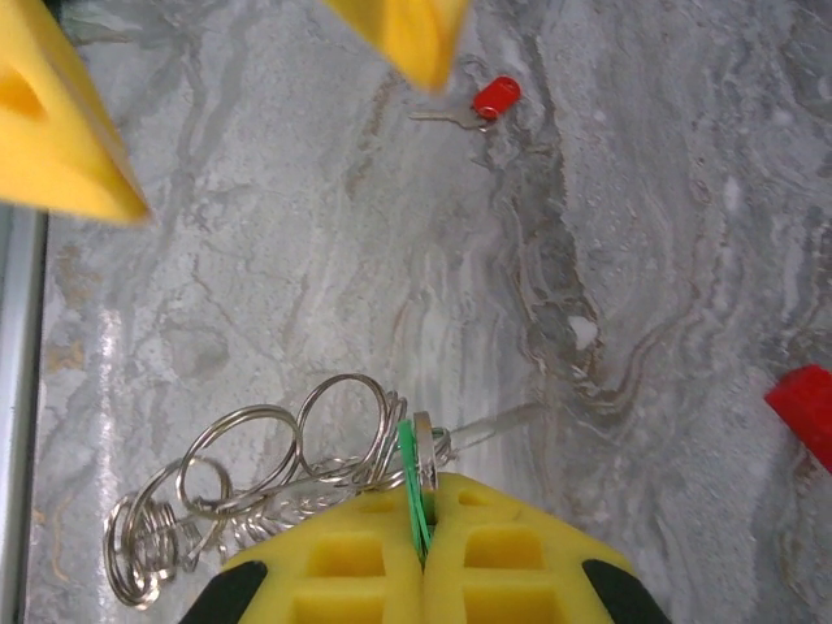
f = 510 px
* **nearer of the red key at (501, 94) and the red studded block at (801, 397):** The red studded block.
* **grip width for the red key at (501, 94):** 23 mm.
